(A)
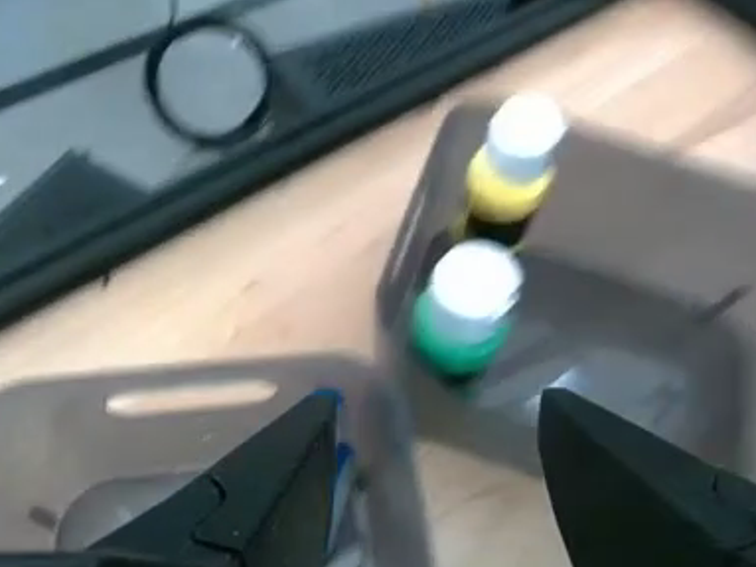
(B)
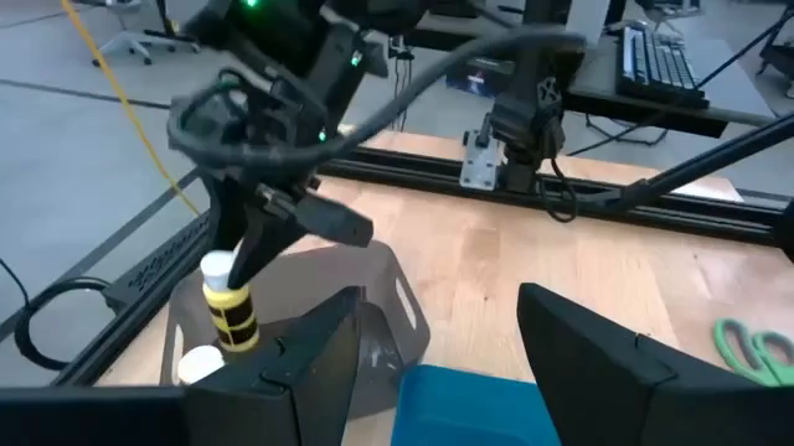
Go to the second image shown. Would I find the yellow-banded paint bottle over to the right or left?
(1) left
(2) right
1
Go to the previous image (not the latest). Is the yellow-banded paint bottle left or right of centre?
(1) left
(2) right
2
